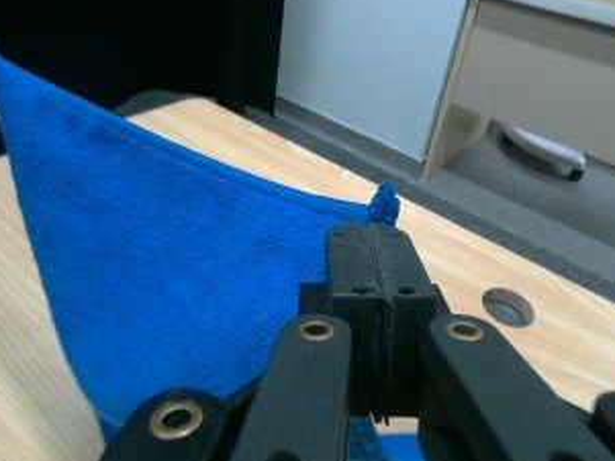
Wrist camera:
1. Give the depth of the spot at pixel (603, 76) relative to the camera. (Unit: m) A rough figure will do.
It's about 1.17 m away.
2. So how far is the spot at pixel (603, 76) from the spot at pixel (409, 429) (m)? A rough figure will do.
Around 1.27 m, point to point.
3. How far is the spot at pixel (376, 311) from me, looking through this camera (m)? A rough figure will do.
0.08 m.
